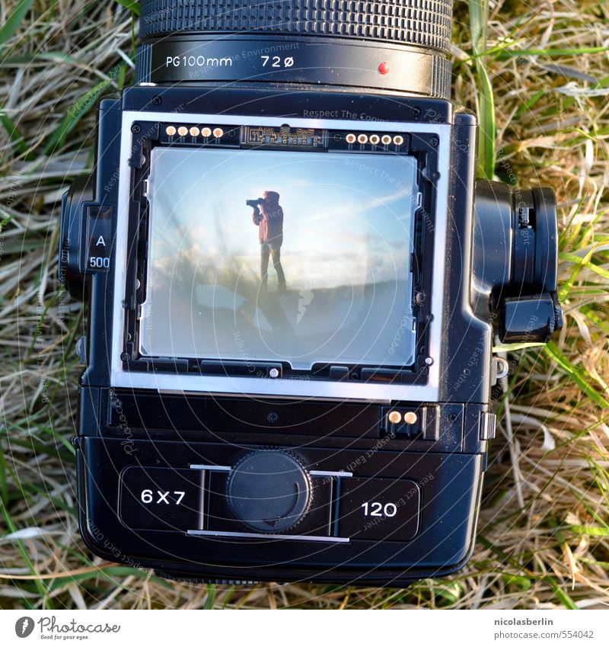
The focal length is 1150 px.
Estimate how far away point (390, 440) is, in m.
0.31
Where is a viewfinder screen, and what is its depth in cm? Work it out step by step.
Pixel: (281, 257)
Edge pixels: (148, 252), (409, 261)
Apparent span = √((409 − 148)² + (261 − 252)²) = 261 px
Actual span ≈ 7.0 cm
Distance from the camera = focal length × actual span ÷ apparent span = 1150 × 7.0 ÷ 261 = 30.8 cm
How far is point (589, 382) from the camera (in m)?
0.38
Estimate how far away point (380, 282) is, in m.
0.31
